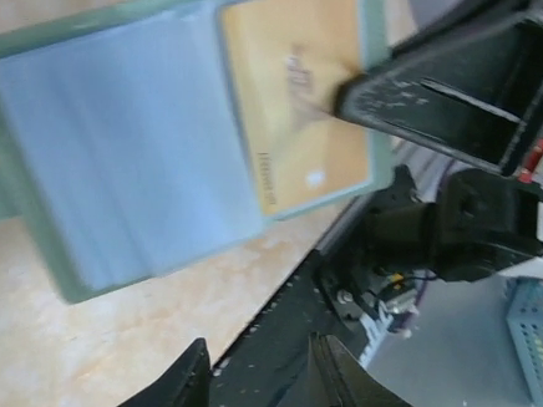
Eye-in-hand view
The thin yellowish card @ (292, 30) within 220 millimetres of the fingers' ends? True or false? True.
